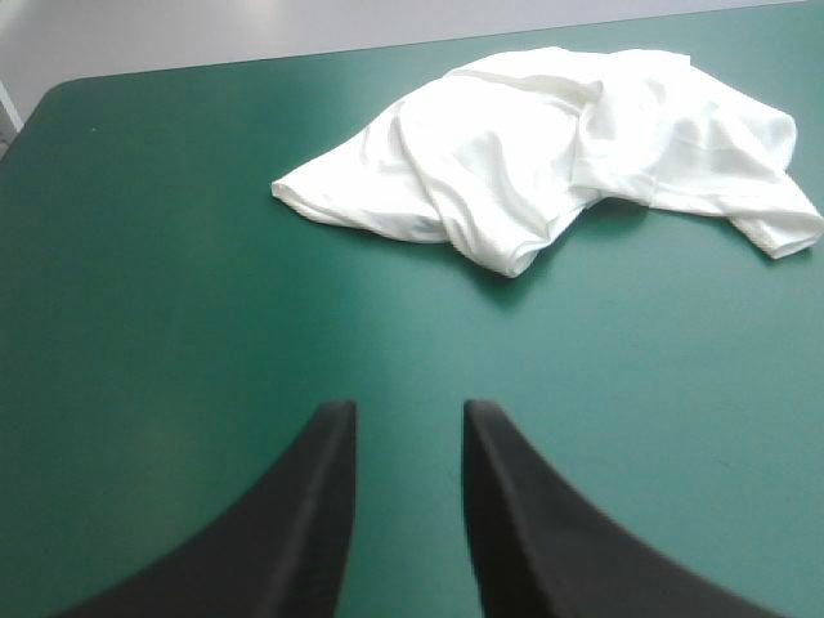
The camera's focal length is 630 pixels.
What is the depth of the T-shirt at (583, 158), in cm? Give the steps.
True size ≈ 39.6 cm
Endpoints: (279, 179), (795, 144)
Apparent size = √((795 - 279)² + (179 - 144)²) = 517 px
Depth = focal length · true size / apparent size = 630 · 39.6 / 517 = 48.3 cm
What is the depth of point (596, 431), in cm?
34.1
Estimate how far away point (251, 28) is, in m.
0.762
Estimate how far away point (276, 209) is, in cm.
50.1
